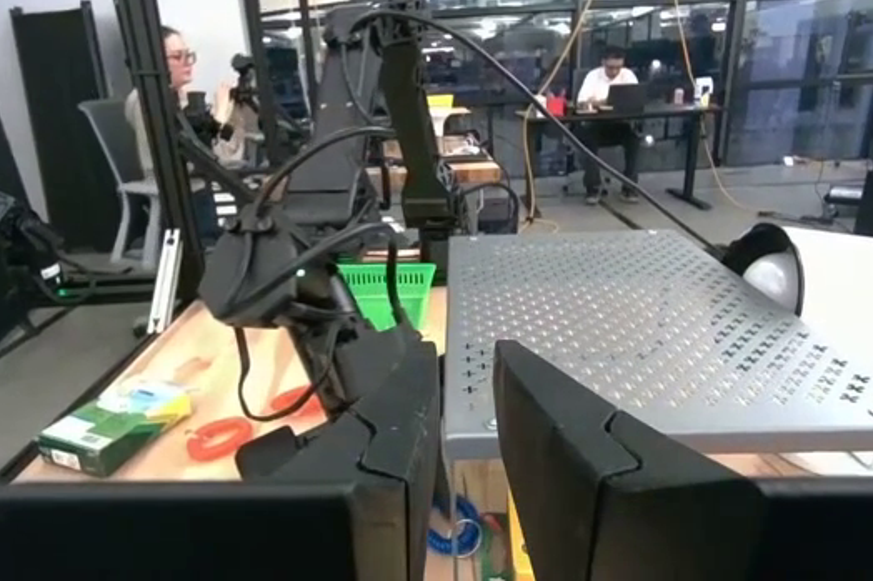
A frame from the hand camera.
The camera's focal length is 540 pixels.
> Give me the fingertip distance to the box @ [105, 432]. Answer in centimeters. Tell me briefly.
Straight-line range from the fingertips to the box @ [105, 432]: 44.0 centimeters.
